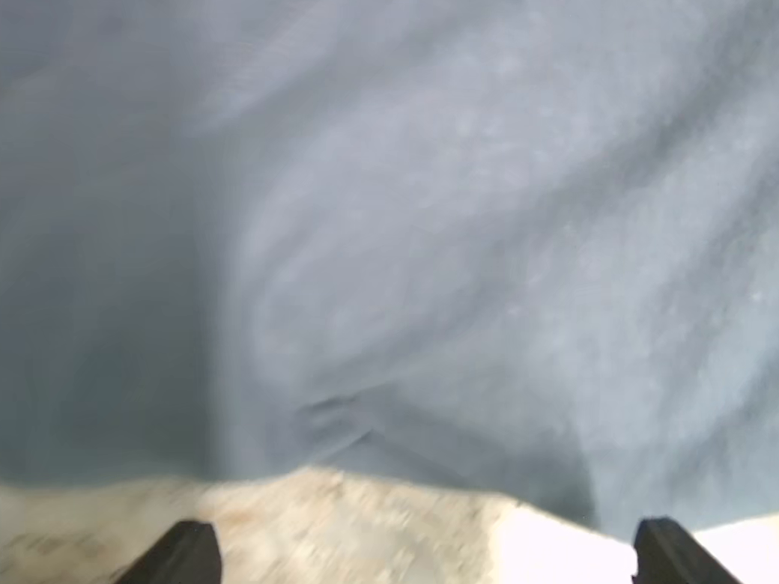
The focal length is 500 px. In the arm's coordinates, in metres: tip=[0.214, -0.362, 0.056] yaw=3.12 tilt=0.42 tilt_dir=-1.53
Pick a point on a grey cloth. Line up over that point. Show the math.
Grey cloth: at (435, 150)
Going straight down, the gripper lands at: (432, 440)
Gap right in the picture ≈ 0.001 m
Gap up in the picture ≈ 0.073 m
Picture right, in the arm's axes = (cos(yaw), sin(yaw)) = (cos(3.12), sin(3.12)) = (-1.000, 0.022)
Picture up, in the arm's axes = (-sin(yaw), cos(yaw)) = (-0.022, -1.000)
Move = gap right × picture right + gap up × picture up = 0.001 × (-1.000, 0.022) + 0.073 × (-0.022, -1.000) = (-0.003, -0.073) m
Goal = tip + move = (0.214, -0.362) + (-0.003, -0.073) = (0.211, -0.435) m
Distance to move = √((-0.003)² + (-0.073)²) = 0.073 m
Lined up before moving (within 0.02 m)? 0.073 ≥ 0.02, so no
